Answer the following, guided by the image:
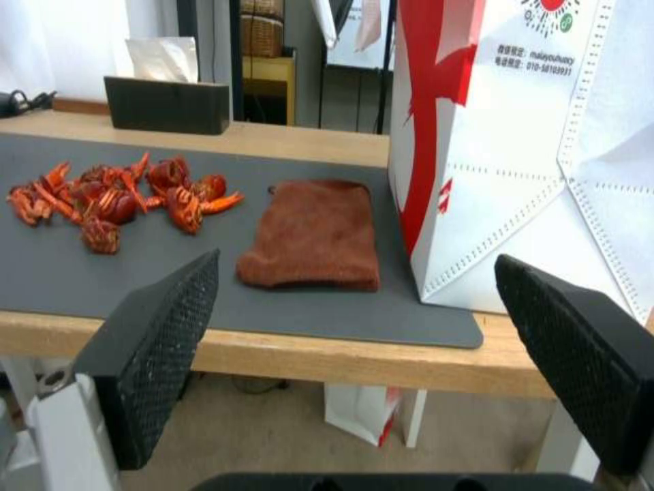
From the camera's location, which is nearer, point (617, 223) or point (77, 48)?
point (617, 223)

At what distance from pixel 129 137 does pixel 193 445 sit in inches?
31.25

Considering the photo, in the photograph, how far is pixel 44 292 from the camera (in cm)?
27.5

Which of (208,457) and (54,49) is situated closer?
(54,49)

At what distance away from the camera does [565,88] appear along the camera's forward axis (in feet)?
0.797

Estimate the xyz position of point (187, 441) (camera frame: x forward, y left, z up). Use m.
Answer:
(1.113, 0.472, -0.480)

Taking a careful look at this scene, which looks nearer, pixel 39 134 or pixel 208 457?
pixel 39 134

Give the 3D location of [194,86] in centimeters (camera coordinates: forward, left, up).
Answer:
(68.8, 27.9, 25.6)

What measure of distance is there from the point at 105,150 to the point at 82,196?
252 millimetres

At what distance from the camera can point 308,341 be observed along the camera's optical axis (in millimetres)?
255

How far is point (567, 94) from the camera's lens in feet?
0.801

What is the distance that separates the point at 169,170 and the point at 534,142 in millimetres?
401

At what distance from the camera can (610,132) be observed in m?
0.253

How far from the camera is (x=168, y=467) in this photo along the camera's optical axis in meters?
1.049

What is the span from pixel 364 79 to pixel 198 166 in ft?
6.958

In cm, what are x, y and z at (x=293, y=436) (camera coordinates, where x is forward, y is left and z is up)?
(115.5, 12.2, -48.5)

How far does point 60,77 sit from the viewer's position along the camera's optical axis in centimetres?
80.7

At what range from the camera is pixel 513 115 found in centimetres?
24.7

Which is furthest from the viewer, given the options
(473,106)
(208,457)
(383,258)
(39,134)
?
(208,457)

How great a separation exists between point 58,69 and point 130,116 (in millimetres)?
279

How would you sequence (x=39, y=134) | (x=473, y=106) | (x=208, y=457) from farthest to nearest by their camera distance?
(x=208, y=457) → (x=39, y=134) → (x=473, y=106)

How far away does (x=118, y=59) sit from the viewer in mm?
789

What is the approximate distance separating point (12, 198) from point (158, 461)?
0.886 metres
